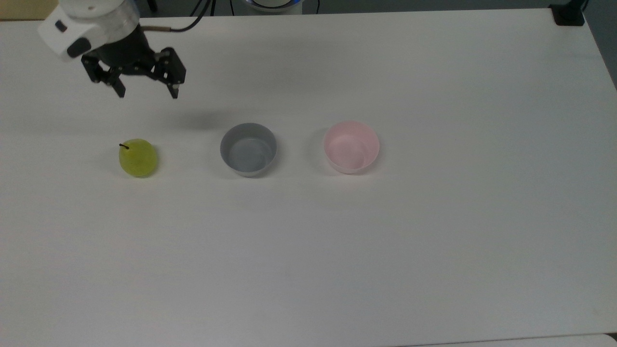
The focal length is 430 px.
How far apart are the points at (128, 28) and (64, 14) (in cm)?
7.7
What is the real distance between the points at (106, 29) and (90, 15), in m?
0.026
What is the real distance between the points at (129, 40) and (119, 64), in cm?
4.5
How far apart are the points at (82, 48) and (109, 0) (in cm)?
7.6
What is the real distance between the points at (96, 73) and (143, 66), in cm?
8.5
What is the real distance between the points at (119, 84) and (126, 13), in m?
0.198
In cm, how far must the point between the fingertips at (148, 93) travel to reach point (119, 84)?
4.8
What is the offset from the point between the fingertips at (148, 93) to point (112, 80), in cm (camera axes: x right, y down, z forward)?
-4.1, -1.1, -5.1
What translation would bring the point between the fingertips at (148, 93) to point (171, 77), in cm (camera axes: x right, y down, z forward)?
5.5, -1.6, -4.8
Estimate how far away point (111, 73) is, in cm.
67.9
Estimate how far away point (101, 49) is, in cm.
60.2
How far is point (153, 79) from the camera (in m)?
0.689
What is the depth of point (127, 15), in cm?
56.8
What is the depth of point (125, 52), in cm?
61.1
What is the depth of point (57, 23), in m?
0.553
